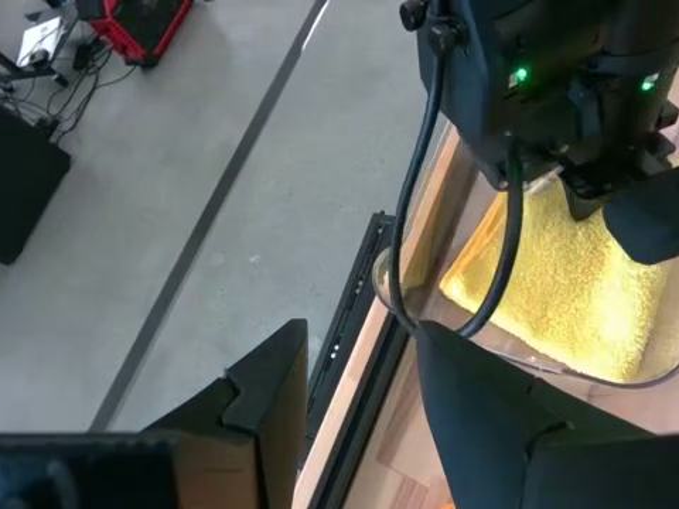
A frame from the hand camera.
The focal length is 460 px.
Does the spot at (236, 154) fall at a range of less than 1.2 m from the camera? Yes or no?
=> No
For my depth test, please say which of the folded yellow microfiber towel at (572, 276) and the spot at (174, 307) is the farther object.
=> The spot at (174, 307)
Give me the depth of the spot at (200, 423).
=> 0.06 m
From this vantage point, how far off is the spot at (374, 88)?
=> 1.71 m
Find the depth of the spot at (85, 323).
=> 1.75 m
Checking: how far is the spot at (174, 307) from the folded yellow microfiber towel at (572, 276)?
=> 1.50 m
